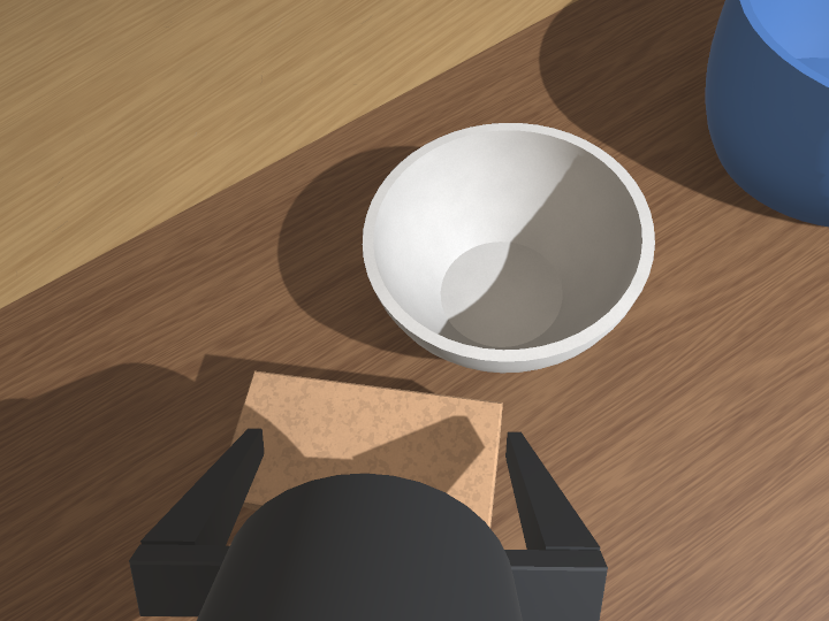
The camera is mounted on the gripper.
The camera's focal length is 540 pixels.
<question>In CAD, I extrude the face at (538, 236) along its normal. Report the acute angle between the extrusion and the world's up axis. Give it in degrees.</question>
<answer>about 50°</answer>
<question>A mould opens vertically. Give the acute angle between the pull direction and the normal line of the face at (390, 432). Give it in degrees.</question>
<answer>about 0°</answer>
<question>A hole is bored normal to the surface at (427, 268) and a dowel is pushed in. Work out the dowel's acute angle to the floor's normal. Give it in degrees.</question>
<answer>about 53°</answer>
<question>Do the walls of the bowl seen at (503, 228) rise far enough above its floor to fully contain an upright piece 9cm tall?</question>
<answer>nope</answer>
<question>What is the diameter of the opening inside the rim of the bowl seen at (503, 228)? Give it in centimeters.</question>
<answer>about 11cm</answer>
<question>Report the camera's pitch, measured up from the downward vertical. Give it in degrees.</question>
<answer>about 28°</answer>
